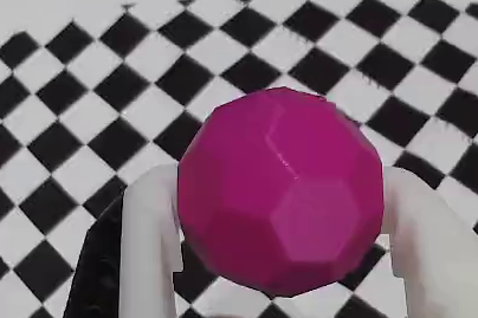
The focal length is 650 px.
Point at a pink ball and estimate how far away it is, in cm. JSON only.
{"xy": [282, 177], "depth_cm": 10.0}
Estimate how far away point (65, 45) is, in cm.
28.0
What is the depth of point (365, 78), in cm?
27.1
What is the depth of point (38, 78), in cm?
26.8
